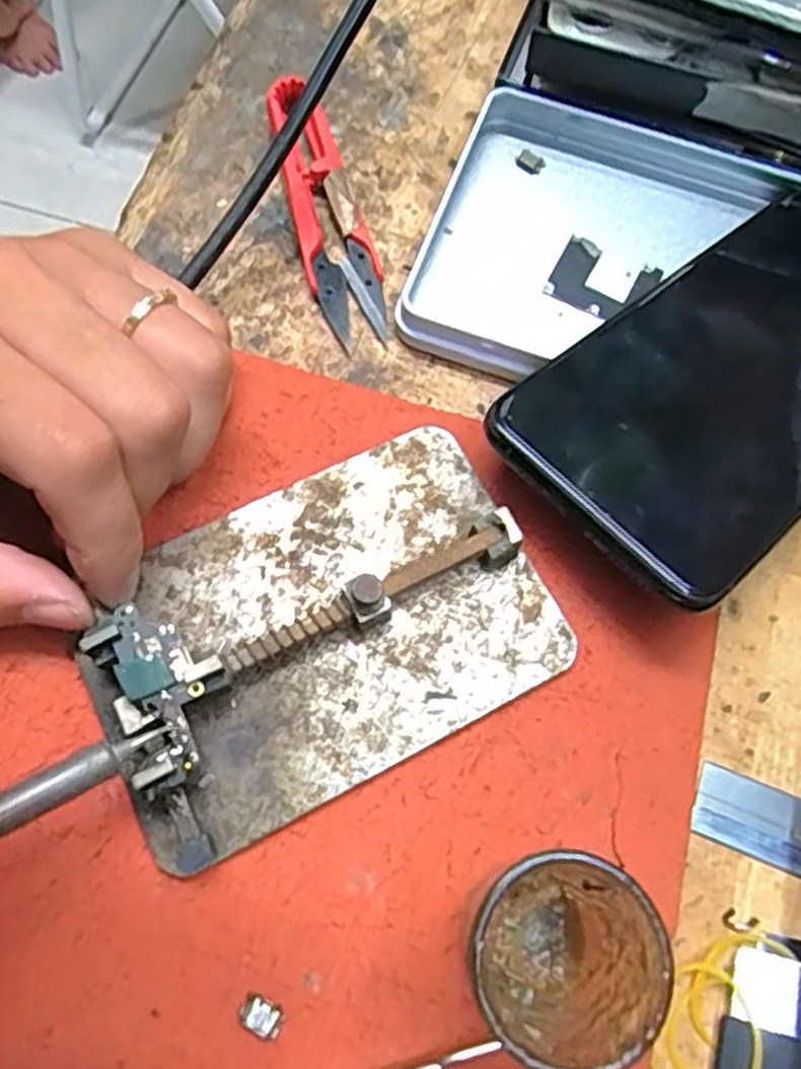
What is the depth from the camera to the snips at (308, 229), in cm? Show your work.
Edge pixels: (299, 77), (380, 342)
Real size parallel to the image plane ≈ 9.1 cm
Apparent size = √((380 - 299)² + (342 - 77)²) = 277 px
Focal length ≈ 770 px
Depth = focal length · real size / apparent size = 770 · 9.1 / 277 = 25.3 cm
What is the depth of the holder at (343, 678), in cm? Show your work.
Edge pixels: (128, 800), (538, 573)
Real size parallel to the image plane ≈ 12.1 cm
Apparent size = √((538 - 128)² + (800 - 573)²) = 469 px
Depth = focal length · real size / apparent size = 770 · 12.1 / 469 = 19.9 cm
